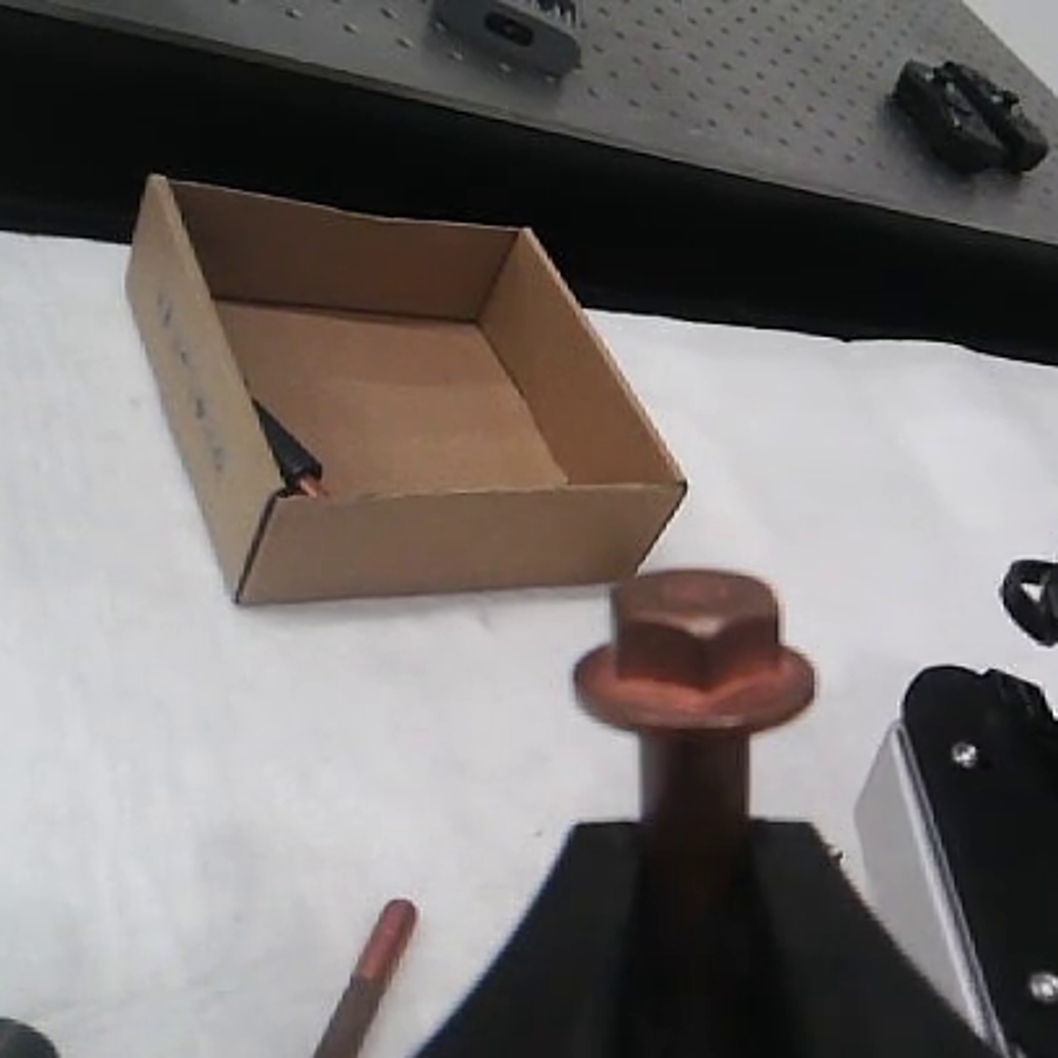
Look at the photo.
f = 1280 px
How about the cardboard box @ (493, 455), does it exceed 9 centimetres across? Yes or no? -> yes
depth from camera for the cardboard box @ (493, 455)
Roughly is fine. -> 19 inches, roughly.
